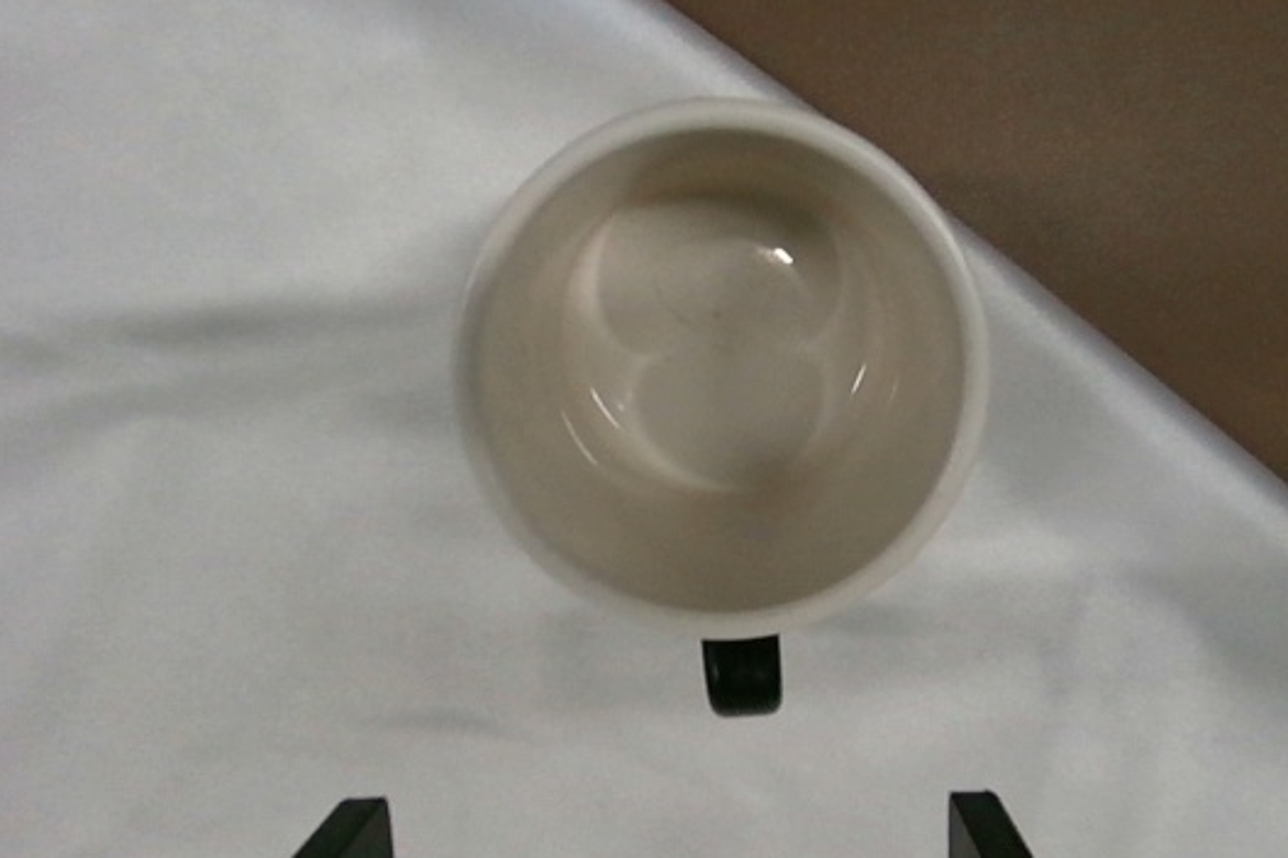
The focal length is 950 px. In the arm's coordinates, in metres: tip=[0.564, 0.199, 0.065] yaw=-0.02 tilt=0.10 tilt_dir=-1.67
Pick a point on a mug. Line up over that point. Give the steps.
Mug: at (723, 359)
Where the gripper would land: (694, 610)
Gap right in the picture: about 0.009 m
Gap up in the picture: about 0.068 m
Picture right, in the arm's axes = (cos(yaw), sin(yaw)) = (cos(-0.02), sin(-0.02)) = (1.000, -0.020)
Picture up, in the arm's axes = (-sin(yaw), cos(yaw)) = (0.020, 1.000)
Move = gap right * picture right + gap up * picture up = 0.009 * (1.000, -0.020) + 0.068 * (0.020, 1.000) = (0.010, 0.068) m
Goal = tip + move = (0.564, 0.199) + (0.010, 0.068) = (0.574, 0.267) m
Distance to move = sqrt(0.010^2 + 0.068^2) = 0.069 m
Lined up already (within 0.02 m)? 0.069 >= 0.02, so no
